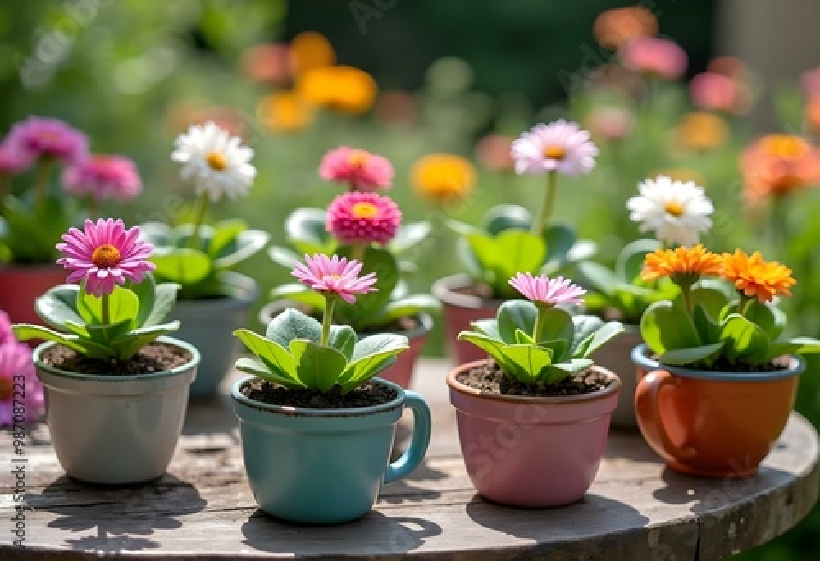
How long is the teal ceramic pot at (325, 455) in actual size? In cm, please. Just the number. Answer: 11.0
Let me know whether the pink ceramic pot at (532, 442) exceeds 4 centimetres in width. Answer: yes
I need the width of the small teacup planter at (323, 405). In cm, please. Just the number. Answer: 11.5
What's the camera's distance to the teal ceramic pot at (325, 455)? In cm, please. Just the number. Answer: 122.6
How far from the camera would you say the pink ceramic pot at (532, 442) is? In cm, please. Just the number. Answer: 126.6
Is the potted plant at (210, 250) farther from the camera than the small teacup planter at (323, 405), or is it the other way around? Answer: potted plant
